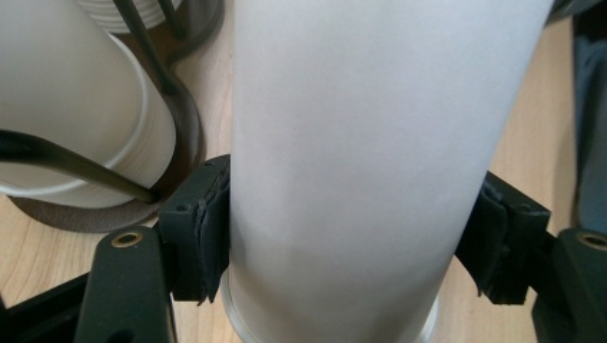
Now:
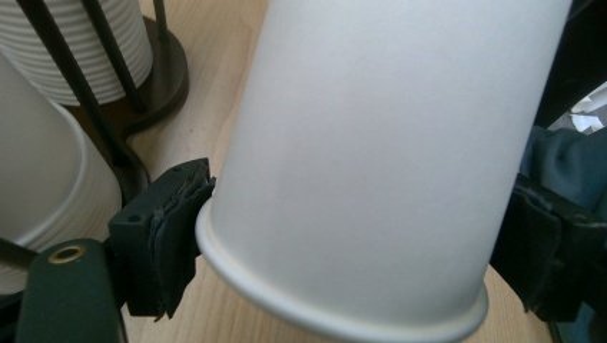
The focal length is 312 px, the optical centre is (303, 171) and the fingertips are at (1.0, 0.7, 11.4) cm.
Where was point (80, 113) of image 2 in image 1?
[131, 42]
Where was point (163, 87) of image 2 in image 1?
[200, 11]
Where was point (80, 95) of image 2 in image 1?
[135, 31]
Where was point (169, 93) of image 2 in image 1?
[206, 17]
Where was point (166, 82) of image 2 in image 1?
[202, 4]
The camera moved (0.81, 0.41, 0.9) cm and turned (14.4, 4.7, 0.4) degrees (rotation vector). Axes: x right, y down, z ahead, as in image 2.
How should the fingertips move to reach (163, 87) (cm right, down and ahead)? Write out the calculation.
Match in image 1: (200, 11)
Lens distortion: small
Corrected for the turn = (200, 11) rotated by (-14.4, -4.7, -0.4) degrees = (181, 98)
Parallax in x = 181 − 163 = 18 px
Pixels from centre = 181 − 303 = -122 px
Depth = (focal length × move right − pixels from centre × move ahead) ÷ parallax = (312 × 0.81 − (-122) × 0.9) ÷ 18 = (252.72 − (-109.8)) ÷ 18 = 362.52 ÷ 18 = 20.1 cm
Right of the camera = (x − centre x) × depth ÷ focal length = (163 − 303) × 20.1 ÷ 312 = -9.0 cm
Down from the camera = (y − centre y) × depth ÷ focal length = (87 − 171) × 20.1 ÷ 312 = -5.4 cm
From the fingertips = (right, down, depth) − fingertips = (-9.0, -5.4, 20.1) − (1.0, 0.7, 11.4) = (-10.0, -6.1, 8.7) cm
Between the fingers? no
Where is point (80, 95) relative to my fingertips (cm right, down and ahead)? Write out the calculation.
Match in image 1: (135, 31)
Lens distortion: small
Corrected for the turn = (135, 31) rotated by (-14.4, -4.7, -0.4) degrees = (114, 114)
Parallax in x = 114 − 80 = 34 px
Pixels from centre = 114 − 303 = -189 px
Depth = (focal length × move right − pixels from centre × move ahead) ÷ parallax = (312 × 0.81 − (-189) × 0.9) ÷ 34 = (252.72 − (-170.1)) ÷ 34 = 422.82 ÷ 34 = 12.4 cm
Right of the camera ≈ -9.0 cm
Down from the camera ≈ -3.1 cm
From the fingertips = (right, down, depth) − fingertips = (-9.0, -3.1, 12.4) − (1.0, 0.7, 11.4) = (-10.0, -3.8, 1.0) cm
Between the fingers? no
